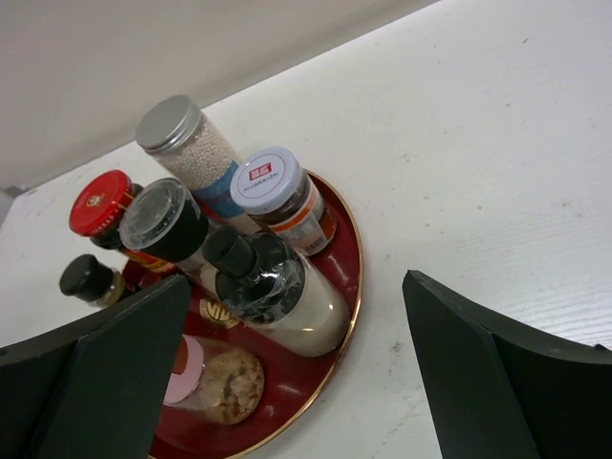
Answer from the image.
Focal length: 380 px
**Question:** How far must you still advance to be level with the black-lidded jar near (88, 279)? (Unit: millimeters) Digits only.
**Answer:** 98

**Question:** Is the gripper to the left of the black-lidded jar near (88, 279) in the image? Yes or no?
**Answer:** No.

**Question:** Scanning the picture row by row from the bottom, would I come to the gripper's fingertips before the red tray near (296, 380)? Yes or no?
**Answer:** No.

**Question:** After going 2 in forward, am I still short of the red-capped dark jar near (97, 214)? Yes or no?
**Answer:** Yes.

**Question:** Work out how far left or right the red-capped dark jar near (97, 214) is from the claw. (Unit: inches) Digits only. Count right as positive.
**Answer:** -6.6

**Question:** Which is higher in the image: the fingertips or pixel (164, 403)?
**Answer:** The fingertips.

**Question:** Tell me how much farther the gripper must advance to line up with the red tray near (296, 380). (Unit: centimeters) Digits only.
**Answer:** 2.3

